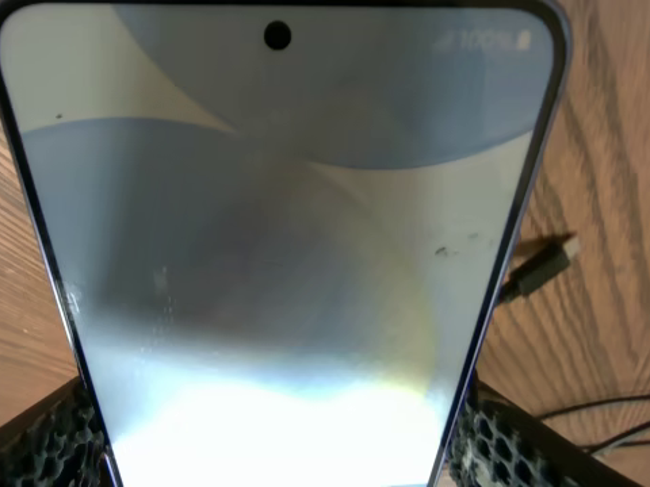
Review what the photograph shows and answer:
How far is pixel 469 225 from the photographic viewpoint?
71 millimetres

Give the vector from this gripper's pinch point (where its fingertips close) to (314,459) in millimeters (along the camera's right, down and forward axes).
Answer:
(8, 13, 1)

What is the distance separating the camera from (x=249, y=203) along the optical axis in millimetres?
67

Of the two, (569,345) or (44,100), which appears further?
(569,345)

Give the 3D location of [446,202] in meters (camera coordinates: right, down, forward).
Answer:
(0.018, -0.006, 0.069)

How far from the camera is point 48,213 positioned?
0.065 metres

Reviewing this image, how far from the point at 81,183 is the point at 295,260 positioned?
0.116ft

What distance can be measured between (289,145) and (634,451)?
55.7 cm

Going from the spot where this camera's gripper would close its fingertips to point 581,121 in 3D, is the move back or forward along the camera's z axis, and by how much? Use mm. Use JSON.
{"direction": "forward", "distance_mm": 30}

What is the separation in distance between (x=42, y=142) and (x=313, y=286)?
47 mm

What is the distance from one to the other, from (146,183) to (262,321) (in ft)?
0.100

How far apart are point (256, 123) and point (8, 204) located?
0.121 meters

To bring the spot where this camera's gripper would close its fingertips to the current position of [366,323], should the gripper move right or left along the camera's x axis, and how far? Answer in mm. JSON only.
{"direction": "right", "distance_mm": 17}

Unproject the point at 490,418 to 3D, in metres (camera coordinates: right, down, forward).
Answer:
(0.029, 0.031, 0.079)

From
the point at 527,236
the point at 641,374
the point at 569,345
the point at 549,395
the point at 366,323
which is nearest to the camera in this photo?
the point at 366,323

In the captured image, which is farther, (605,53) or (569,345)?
(569,345)

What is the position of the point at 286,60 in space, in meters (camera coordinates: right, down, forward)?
(-0.005, -0.024, 0.058)

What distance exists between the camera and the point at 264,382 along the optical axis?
0.274ft

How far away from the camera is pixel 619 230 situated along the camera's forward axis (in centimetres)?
16.6

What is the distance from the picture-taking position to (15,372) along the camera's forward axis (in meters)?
0.252

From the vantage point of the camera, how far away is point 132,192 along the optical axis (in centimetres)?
6.5

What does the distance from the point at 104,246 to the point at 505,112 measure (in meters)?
0.064

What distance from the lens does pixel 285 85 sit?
6.0cm

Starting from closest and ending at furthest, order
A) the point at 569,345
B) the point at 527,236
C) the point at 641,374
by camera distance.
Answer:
1. the point at 527,236
2. the point at 569,345
3. the point at 641,374

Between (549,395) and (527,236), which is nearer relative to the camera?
(527,236)

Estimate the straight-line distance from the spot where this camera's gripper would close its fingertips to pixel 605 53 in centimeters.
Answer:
11.0

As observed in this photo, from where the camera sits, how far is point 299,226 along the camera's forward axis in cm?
7.0
